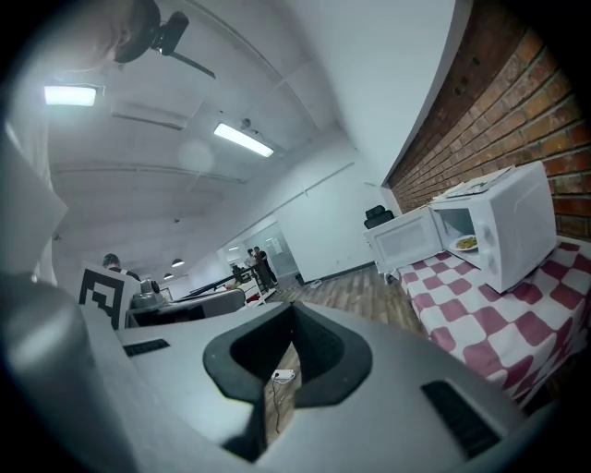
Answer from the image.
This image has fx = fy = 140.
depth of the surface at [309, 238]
Estimated at 327.0 centimetres.

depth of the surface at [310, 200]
Estimated at 313.1 centimetres.

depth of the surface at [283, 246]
Estimated at 379.9 centimetres.

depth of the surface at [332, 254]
Estimated at 306.0 centimetres.

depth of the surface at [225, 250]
Estimated at 451.4 centimetres.

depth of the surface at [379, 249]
Estimated at 66.7 centimetres.

